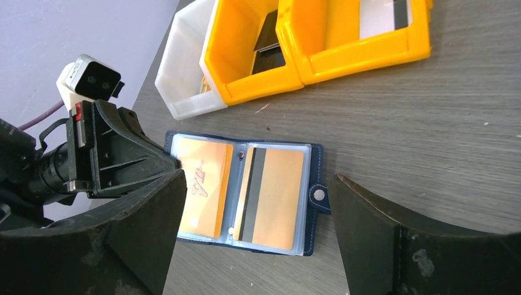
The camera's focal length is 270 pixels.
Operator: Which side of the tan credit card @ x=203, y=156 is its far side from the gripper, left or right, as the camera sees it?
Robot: left
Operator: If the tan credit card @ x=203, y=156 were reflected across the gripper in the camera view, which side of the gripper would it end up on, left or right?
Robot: right
